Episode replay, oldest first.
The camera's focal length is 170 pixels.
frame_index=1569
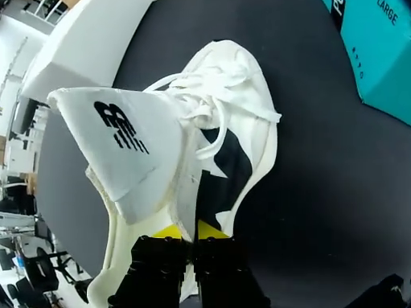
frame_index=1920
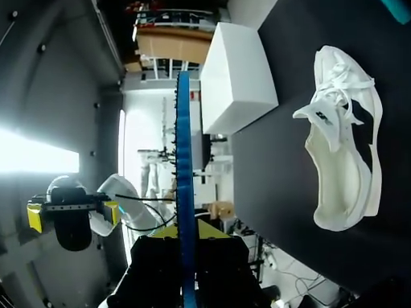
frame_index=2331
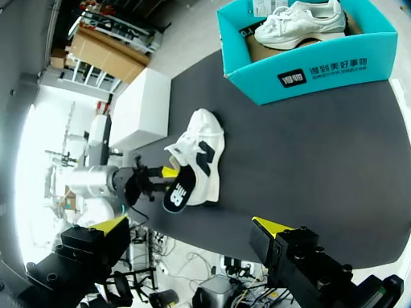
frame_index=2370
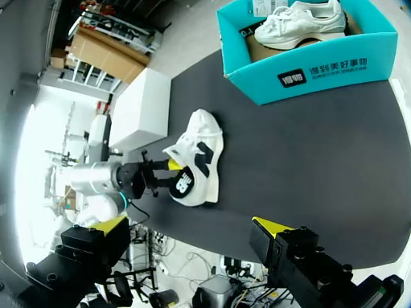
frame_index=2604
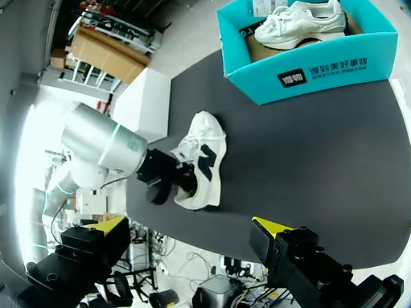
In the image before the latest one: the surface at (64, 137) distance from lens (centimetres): 298.0
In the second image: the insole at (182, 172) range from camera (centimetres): 8.2
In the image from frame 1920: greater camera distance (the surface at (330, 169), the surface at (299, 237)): surface at (299, 237)
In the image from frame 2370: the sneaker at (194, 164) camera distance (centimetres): 43.5
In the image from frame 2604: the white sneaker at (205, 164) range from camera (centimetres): 45.5
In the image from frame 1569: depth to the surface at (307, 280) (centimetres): 13.2
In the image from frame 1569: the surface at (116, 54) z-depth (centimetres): 26.1
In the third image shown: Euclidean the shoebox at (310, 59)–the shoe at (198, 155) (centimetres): 35.2
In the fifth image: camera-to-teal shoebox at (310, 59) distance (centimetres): 23.4
